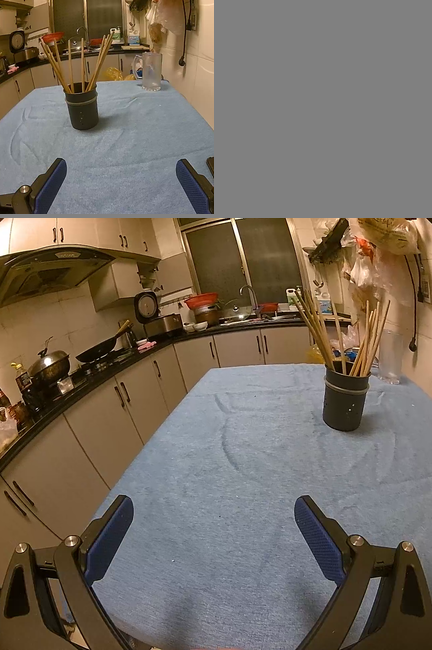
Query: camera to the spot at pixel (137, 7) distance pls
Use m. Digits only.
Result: 1.47
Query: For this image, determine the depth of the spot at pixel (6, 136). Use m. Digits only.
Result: 0.35
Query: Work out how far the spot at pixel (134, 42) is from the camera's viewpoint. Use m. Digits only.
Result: 1.73
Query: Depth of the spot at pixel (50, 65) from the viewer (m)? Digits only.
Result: 1.52
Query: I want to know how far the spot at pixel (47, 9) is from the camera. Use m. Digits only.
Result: 1.62
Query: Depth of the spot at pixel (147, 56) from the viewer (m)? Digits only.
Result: 0.50
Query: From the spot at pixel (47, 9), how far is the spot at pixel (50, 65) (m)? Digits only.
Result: 1.03
